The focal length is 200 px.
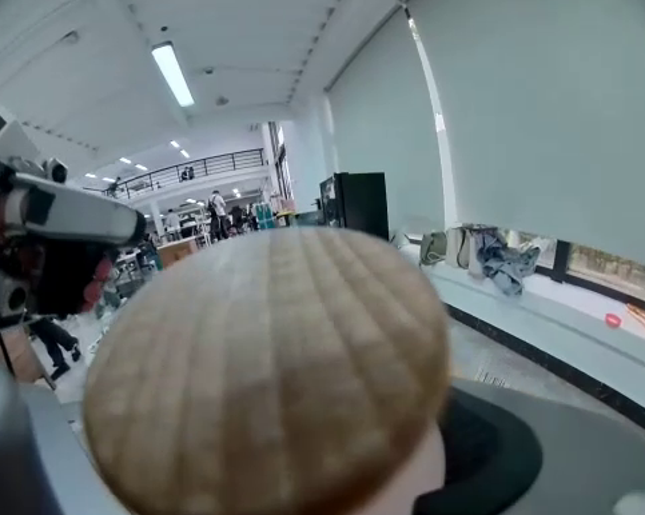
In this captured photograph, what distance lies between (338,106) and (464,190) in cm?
218.3

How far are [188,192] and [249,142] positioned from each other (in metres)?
2.072

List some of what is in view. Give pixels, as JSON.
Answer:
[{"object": "ribbed brown dome lid", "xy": [271, 375]}]

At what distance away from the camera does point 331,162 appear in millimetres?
2922

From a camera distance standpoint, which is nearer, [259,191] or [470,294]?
[470,294]

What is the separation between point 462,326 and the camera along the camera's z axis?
1169 millimetres

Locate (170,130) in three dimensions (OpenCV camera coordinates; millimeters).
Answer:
(-2702, -2336, 2794)

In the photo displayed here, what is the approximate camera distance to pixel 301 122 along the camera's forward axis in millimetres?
3322

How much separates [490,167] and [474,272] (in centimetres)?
68.5

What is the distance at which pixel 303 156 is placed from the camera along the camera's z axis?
3661 mm

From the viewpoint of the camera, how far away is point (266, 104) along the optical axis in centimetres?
324.1

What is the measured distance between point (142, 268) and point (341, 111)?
4.971m

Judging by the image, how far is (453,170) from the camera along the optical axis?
50.42 inches

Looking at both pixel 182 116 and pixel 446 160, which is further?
pixel 182 116

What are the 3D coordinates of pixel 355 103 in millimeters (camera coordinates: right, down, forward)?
(393, -1870, 2108)

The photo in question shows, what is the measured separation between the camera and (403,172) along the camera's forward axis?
1.770 meters

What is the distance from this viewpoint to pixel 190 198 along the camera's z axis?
15.575ft

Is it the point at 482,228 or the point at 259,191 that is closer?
the point at 482,228
